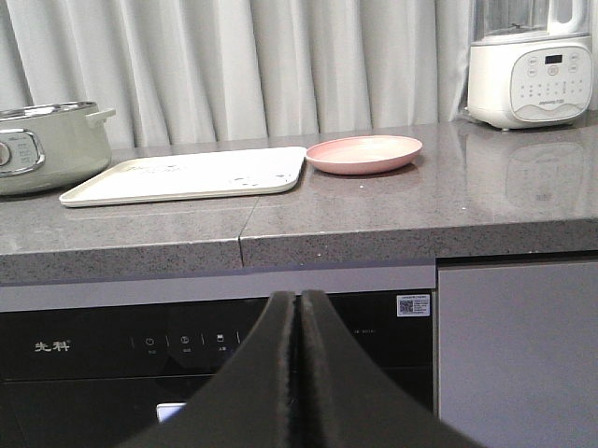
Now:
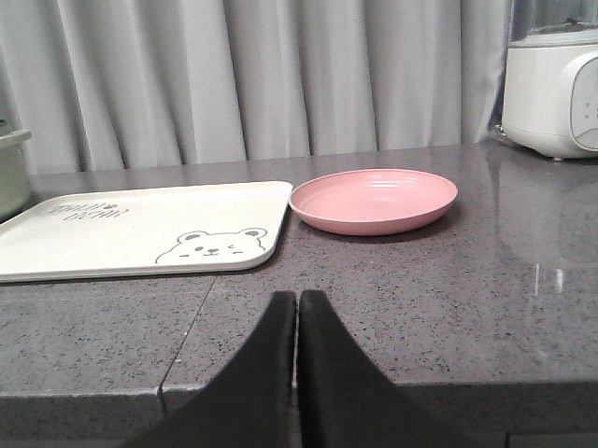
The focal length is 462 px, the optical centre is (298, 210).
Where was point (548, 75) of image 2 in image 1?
[495, 66]
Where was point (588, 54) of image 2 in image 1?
[523, 49]
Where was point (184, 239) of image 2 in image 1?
[233, 180]
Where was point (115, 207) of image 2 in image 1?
[175, 166]
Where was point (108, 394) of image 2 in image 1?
[210, 241]
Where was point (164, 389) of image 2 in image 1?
[241, 238]
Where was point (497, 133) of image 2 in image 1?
[465, 113]
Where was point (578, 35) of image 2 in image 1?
[519, 35]
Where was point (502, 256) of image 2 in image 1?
[445, 180]
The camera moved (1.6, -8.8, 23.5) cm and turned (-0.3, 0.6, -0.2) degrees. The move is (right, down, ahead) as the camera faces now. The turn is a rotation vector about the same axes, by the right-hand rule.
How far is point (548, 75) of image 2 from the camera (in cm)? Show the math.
Match in image 1: (495, 66)
Lens distortion: small
Corrected for the turn = (495, 66) rotated by (0.3, -0.6, 0.2) degrees = (490, 65)
Shift in x = 490 - 548 = -58 px
Pixels from centre = 490 - 298 = 192 px
Depth = (focal length * move right - pixels from centre * move ahead) / shift = (462 * 1.6 - 192 * 23.5) / (-58) = (739.2 - 4512) / (-58) = -3772.8 / (-58) = 65.0 cm
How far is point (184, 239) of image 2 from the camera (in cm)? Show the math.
Match in image 1: (233, 180)
Lens distortion: small
Corrected for the turn = (233, 180) rotated by (0.3, -0.6, 0.2) degrees = (228, 177)
Shift in y = 177 - 239 = -62 px
Pixels from centre = 177 - 210 = -33 px
Depth = (focal length * move down - pixels from centre * move ahead) / shift = (462 * (-8.8) - (-33) * 23.5) / (-62) = (-4065.6 - (-775.5)) / (-62) = -3290.1 / (-62) = 53.1 cm
